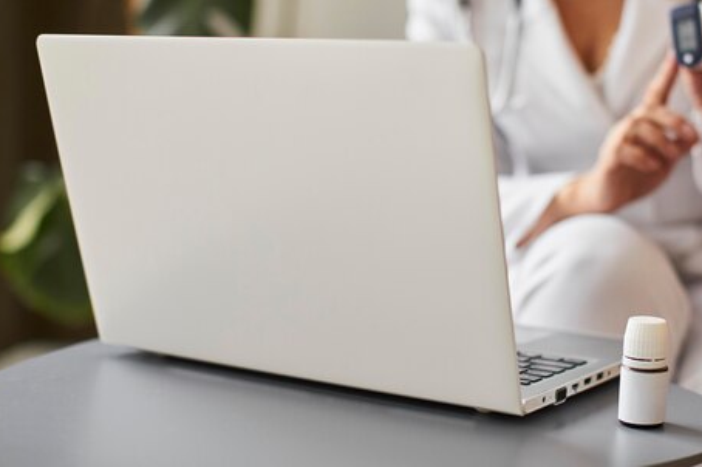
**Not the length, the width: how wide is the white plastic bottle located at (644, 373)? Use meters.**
0.035 meters.

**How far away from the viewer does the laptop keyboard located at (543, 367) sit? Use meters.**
1.617 meters.

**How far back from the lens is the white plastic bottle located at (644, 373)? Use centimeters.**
148.5 centimeters.

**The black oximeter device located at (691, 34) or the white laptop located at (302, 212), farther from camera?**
The black oximeter device.

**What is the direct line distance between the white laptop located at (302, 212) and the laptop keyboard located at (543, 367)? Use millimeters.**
241 millimeters.

